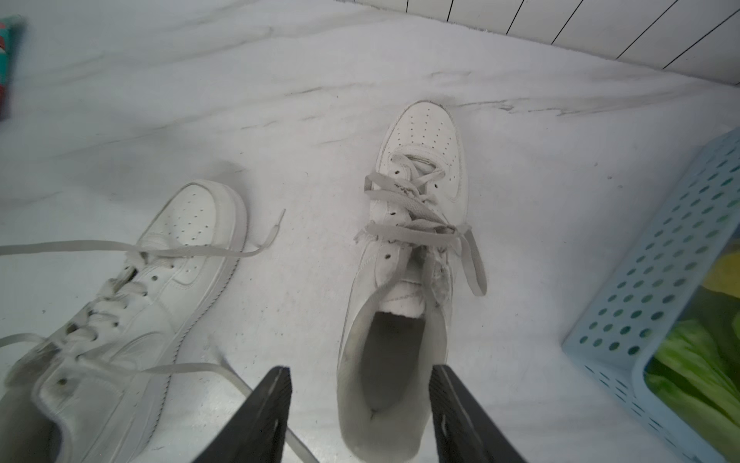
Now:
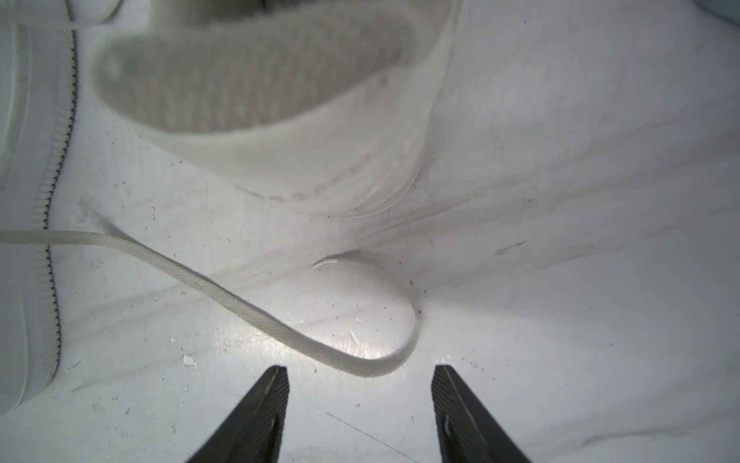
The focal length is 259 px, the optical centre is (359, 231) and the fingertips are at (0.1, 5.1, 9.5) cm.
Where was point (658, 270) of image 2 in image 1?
out of view
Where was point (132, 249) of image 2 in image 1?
[232, 379]
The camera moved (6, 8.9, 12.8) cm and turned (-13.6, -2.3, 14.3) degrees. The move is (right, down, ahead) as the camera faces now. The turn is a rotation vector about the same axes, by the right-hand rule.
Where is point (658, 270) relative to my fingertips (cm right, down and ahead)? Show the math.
In image 1: out of view, so can't triangulate
Estimated depth ≈ 12.8 cm
Right of the camera ≈ 14.9 cm
Down from the camera ≈ 1.8 cm
From the fingertips = (right, down, depth) − fingertips = (14.9, 1.8, 12.8) − (0.1, 5.1, 9.5) = (14.8, -3.3, 3.3) cm
Would the fingertips close on that exact spot? no
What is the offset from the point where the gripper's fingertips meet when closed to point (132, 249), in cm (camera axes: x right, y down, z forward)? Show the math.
In image 1: (232, 379)
Lens distortion: small
Corrected for the turn = (232, 379) rotated by (13.6, 2.3, -14.3) degrees = (285, 326)
Disparity in x = 285 − 132 = 153 px
Pixels from centre = 285 − 359 = -74 px
Depth = (focal length × move right − pixels from centre × move ahead) / disparity = (259 × 6 − (-74) × 12.8) / 153 = (1554 − (-947.2)) / 153 = 2501.2 / 153 = 16.3 cm
Right of the camera = (x − centre x) × depth / focal length = (132 − 359) × 16.3 / 259 = -14.3 cm
Down from the camera = (y − centre y) × depth / focal length = (249 − 231) × 16.3 / 259 = 1.1 cm
From the fingertips = (right, down, depth) − fingertips = (-14.3, 1.1, 16.3) − (0.1, 5.1, 9.5) = (-14.4, -4.0, 6.8) cm
Would the fingertips close on that exact spot? no
